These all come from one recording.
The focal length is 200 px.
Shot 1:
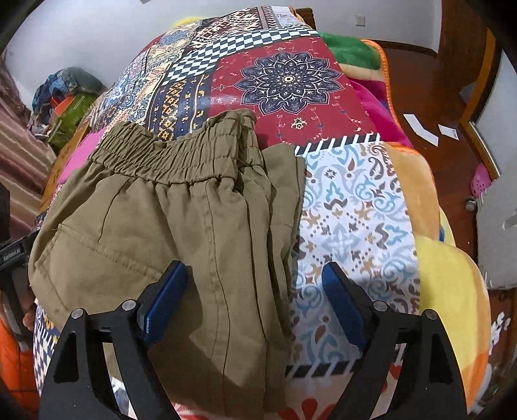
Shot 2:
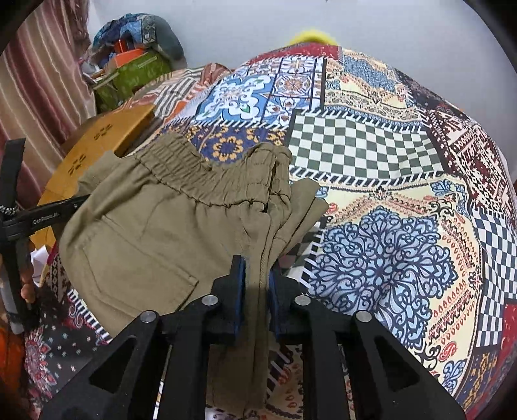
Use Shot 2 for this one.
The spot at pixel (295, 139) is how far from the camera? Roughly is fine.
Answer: roughly 10 inches
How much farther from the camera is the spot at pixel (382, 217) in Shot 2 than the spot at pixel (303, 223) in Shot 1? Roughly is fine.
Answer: 1 inch
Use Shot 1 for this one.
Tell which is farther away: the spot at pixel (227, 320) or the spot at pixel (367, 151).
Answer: the spot at pixel (367, 151)
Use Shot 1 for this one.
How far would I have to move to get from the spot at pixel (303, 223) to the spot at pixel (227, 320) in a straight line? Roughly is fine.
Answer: roughly 3 inches
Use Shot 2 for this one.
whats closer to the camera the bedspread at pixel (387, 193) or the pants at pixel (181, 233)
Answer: the pants
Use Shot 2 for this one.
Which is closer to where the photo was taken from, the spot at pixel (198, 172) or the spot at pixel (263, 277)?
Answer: the spot at pixel (263, 277)
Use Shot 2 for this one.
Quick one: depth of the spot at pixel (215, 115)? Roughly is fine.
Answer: roughly 12 inches
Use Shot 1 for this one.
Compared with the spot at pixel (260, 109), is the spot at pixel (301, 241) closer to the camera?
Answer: yes
